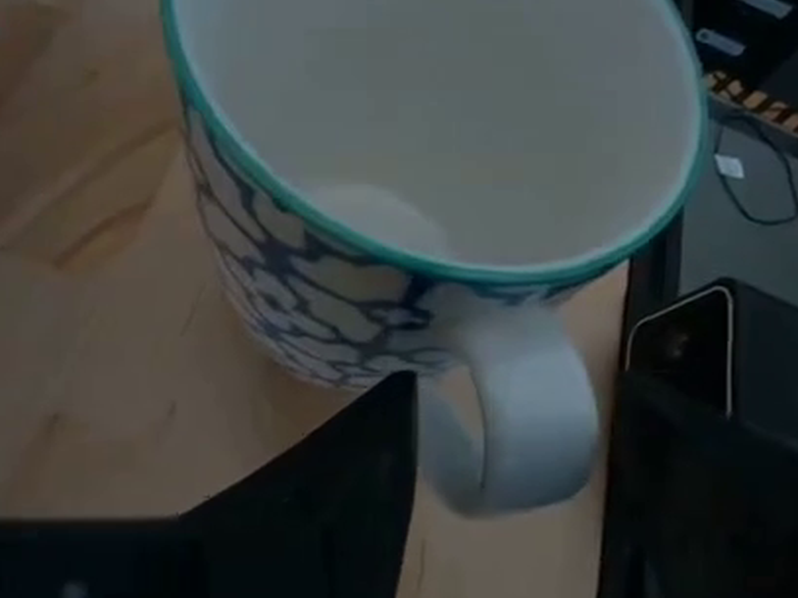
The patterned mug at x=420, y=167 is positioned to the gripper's left.
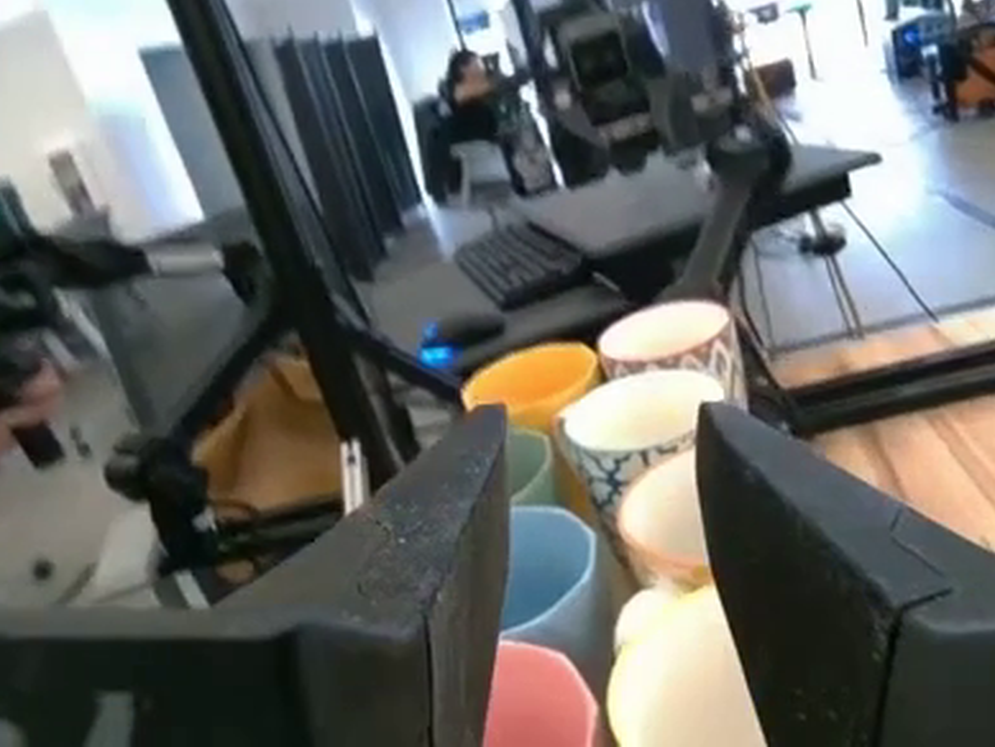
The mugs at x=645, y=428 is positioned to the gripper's right.
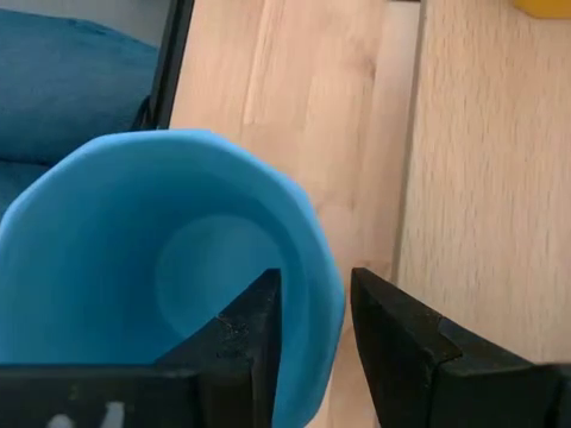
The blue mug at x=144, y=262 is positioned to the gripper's left.
